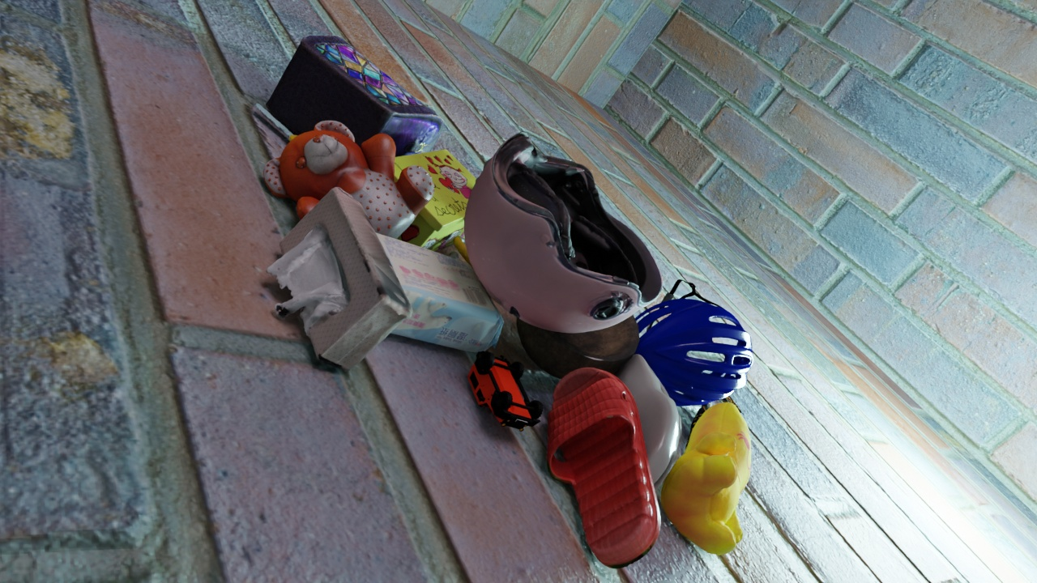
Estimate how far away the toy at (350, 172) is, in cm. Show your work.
Opposite edges: (267, 161), (432, 197)
Actual size ~ 20.0 cm
Size in the image = sqrt((432 - 267)**2 + (197 - 161)**2) = 169 px
Focal length ~ 740 px
Depth = focal length * actual size / size in the image = 740 * 20.0 / 169 = 87.6 cm
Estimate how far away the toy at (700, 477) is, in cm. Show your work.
Opposite edges: (726, 400), (709, 553)
Actual size ~ 18.2 cm
Size in the image = sqrt((726 - 709)**2 + (553 - 400)**2) = 154 px
Depth = focal length * actual size / size in the image = 740 * 18.2 / 154 = 87.5 cm
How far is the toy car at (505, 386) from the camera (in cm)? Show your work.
Opposite edges: (482, 351), (520, 430)
Actual size ~ 9.2 cm
Size in the image = sqrt((520 - 482)**2 + (430 - 351)**2) = 88 px
Depth = focal length * actual size / size in the image = 740 * 9.2 / 88 = 77.4 cm
